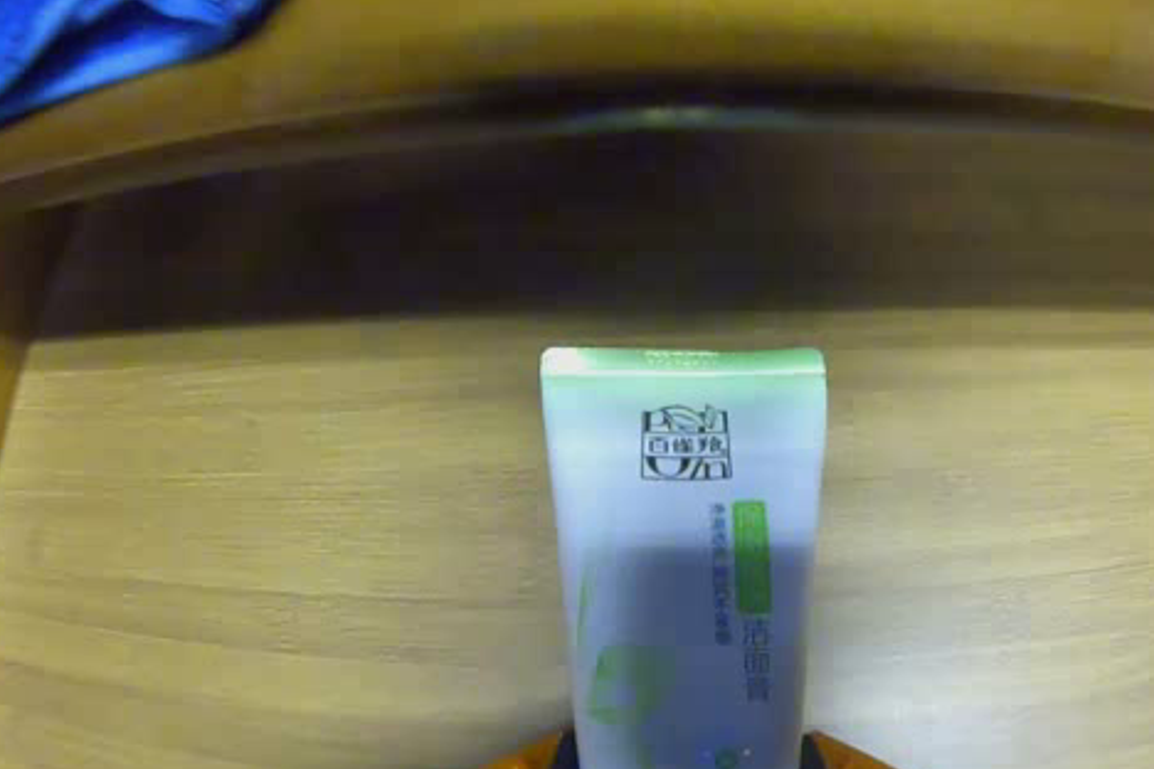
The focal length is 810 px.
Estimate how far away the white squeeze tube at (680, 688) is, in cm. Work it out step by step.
Actual size ≈ 3.4 cm
Endpoints: (570, 688), (807, 688)
Apparent size = 807 - 570 = 237 px
Distance = focal length * actual size / apparent size = 810 * 3.4 / 237 = 11.6 cm
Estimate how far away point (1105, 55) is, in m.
0.11
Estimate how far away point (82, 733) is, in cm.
18.1
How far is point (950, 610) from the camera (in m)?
0.20
